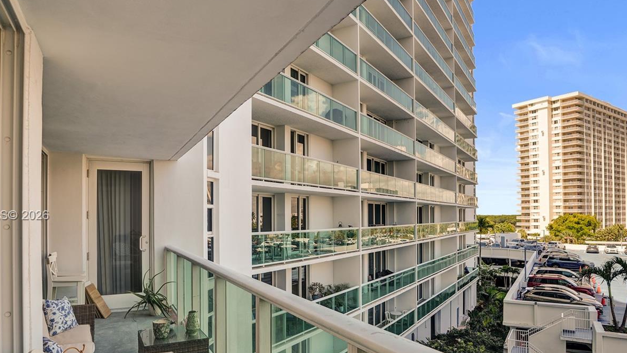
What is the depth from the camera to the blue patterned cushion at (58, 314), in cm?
394.0
